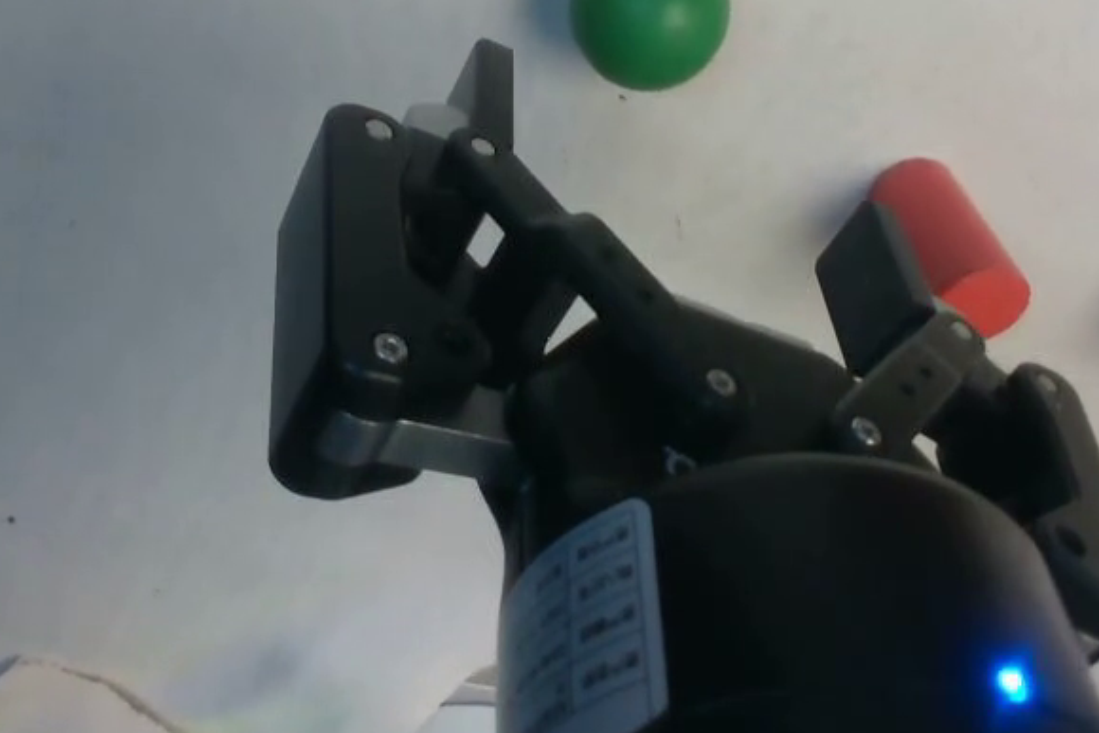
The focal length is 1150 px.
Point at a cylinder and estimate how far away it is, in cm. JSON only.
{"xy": [955, 237], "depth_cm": 35.0}
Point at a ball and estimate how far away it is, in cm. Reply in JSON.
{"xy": [648, 2], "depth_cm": 29.5}
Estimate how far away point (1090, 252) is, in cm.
41.7
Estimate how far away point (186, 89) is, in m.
0.343
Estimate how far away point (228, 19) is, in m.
0.330
